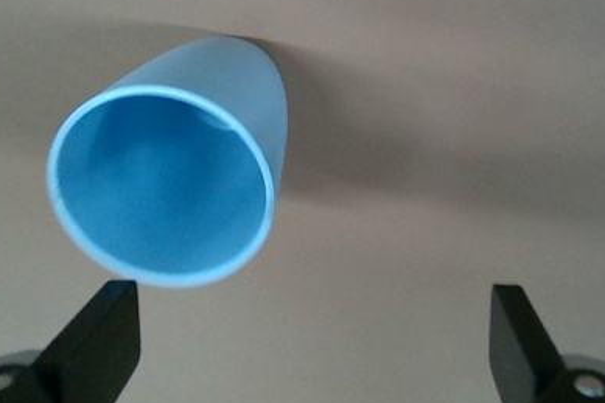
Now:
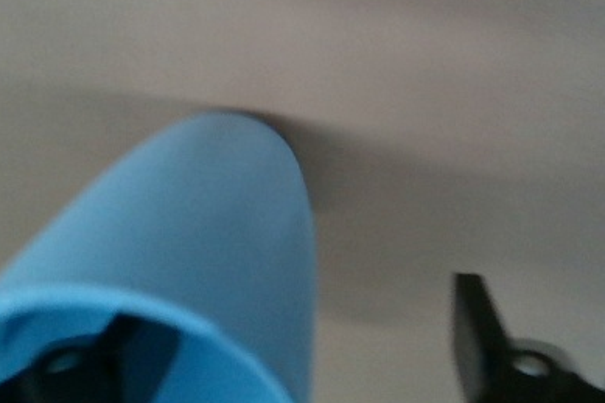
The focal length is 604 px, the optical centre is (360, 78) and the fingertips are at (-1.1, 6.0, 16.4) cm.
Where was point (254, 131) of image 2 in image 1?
[251, 49]
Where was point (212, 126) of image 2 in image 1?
[216, 43]
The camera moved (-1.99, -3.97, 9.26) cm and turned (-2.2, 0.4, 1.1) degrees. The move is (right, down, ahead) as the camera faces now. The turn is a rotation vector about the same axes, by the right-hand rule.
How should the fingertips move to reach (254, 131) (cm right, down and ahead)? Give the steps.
Match in image 1: (251, 49)
Lens distortion: small
With the camera's turn undone = (251, 49) rotated by (2.2, -0.4, -1.1) degrees = (246, 28)
Disparity in y = 28 − 131 = -103 px
Pixels from centre = 28 − 78 = -50 px
Depth = (focal length × move down − pixels from centre × move ahead) / disparity = (604 × (-3.97) − (-50) × 9.26) / (-103) = (-2397.88 − (-463)) / (-103) = -1934.88 / (-103) = 18.8 cm
Right of the camera = (x − centre x) × depth / focal length = (254 − 360) × 18.8 / 604 = -3.3 cm
Down from the camera = (y − centre y) × depth / focal length = (131 − 78) × 18.8 / 604 = 1.6 cm
Offset = (right, down, depth) − fingertips = (-3.3, 1.6, 18.8) − (-1.1, 6.0, 16.4) = (-2.2, -4.4, 2.4) cm
Between the fingers? no
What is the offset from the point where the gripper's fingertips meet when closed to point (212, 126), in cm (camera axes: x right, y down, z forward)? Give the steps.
Match in image 1: (216, 43)
Lens distortion: small
With the camera's turn undone = (216, 43) rotated by (2.2, -0.4, -1.1) degrees = (210, 22)
Disparity in y = 22 − 126 = -104 px
Pixels from centre = 22 − 78 = -56 px
Depth = (focal length × move down − pixels from centre × move ahead) / disparity = (604 × (-3.97) − (-56) × 9.26) / (-104) = (-2397.88 − (-518.56)) / (-104) = -1879.32 / (-104) = 18.1 cm
Right of the camera = (x − centre x) × depth / focal length = (212 − 360) × 18.1 / 604 = -4.4 cm
Down from the camera = (y − centre y) × depth / focal length = (126 − 78) × 18.1 / 604 = 1.4 cm
Offset = (right, down, depth) − fingertips = (-4.4, 1.4, 18.1) − (-1.1, 6.0, 16.4) = (-3.3, -4.6, 1.7) cm
Between the fingers? no
